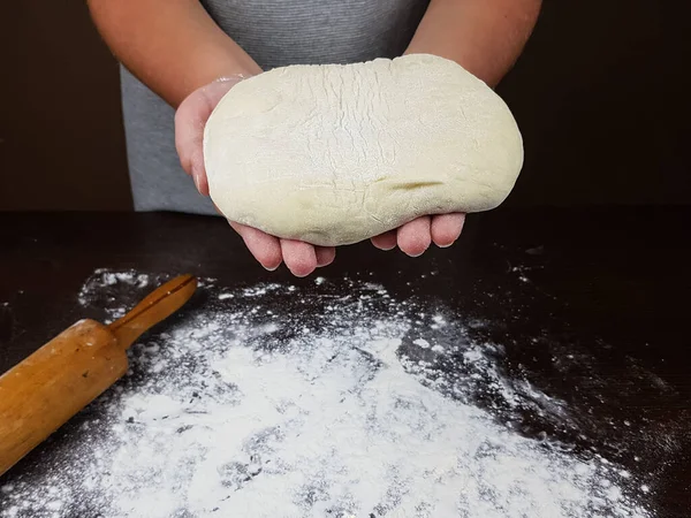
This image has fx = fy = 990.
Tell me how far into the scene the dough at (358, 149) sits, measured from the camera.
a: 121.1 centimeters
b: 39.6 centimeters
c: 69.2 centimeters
c: 69.2 centimeters
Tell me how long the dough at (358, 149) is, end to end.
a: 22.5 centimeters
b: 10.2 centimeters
a: 22.5 centimeters
